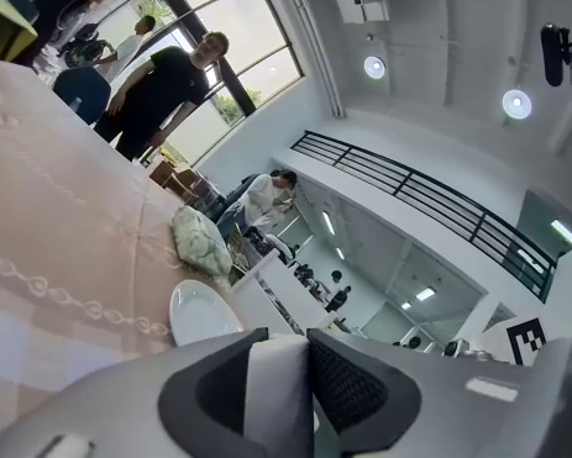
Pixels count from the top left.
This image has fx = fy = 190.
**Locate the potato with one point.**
can't see any potato

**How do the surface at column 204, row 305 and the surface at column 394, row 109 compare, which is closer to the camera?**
the surface at column 204, row 305

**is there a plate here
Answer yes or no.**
yes

